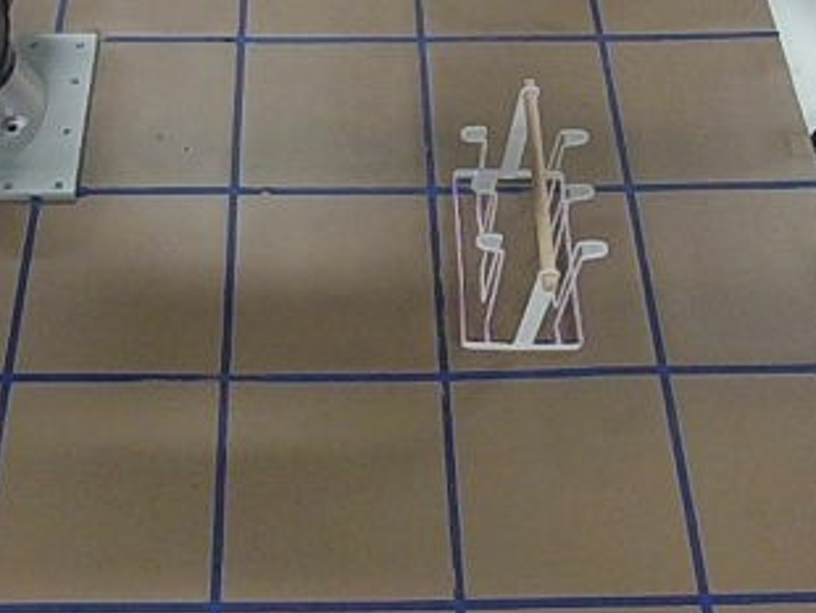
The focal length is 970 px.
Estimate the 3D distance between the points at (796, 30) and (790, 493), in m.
0.716
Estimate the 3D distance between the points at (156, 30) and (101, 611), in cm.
73.8
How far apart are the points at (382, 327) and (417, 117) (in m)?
0.295
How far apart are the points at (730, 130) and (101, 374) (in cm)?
82.1
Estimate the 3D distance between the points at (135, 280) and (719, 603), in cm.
69.8
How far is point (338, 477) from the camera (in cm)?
100.6
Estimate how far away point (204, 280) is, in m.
1.117
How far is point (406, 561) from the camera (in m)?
0.963
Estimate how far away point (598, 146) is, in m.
1.204
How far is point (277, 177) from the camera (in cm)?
118.8
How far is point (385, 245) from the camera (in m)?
1.143
